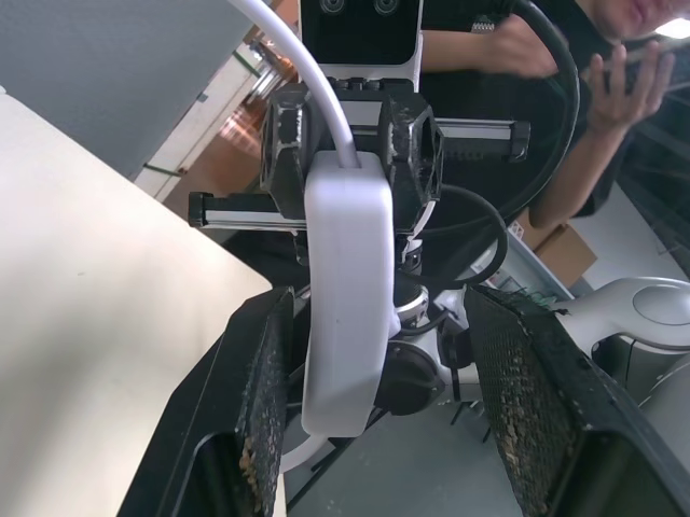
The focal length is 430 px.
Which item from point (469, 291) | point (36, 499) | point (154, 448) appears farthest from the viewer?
point (36, 499)

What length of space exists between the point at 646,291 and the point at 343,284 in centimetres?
29.7

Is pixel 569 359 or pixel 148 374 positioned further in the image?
pixel 148 374

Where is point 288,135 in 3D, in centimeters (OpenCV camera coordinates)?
(-1.0, -2.3, 7.7)

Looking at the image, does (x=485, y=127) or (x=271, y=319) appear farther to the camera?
(x=485, y=127)

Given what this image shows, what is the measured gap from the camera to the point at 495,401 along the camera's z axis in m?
0.082

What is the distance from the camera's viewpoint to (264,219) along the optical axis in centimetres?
14.0

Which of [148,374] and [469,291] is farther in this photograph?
[148,374]

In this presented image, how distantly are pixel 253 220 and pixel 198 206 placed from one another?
1.9 centimetres

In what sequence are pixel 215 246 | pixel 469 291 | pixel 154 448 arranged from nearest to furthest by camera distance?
1. pixel 154 448
2. pixel 469 291
3. pixel 215 246

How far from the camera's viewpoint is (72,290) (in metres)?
0.363

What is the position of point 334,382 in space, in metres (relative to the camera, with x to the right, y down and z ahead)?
(-0.002, 0.024, 0.085)

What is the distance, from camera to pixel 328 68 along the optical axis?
0.155 metres

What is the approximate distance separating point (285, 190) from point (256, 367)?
3.5 centimetres

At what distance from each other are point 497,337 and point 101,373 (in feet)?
1.101

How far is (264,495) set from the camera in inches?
2.61

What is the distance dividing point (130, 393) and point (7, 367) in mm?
87

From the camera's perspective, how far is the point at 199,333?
46.2 centimetres

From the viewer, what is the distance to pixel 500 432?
79 mm

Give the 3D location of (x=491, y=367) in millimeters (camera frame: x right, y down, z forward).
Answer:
(29, 22, 85)

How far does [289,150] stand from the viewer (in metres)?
0.077

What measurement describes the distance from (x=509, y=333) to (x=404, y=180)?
34 mm

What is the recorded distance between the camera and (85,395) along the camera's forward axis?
30.1 centimetres
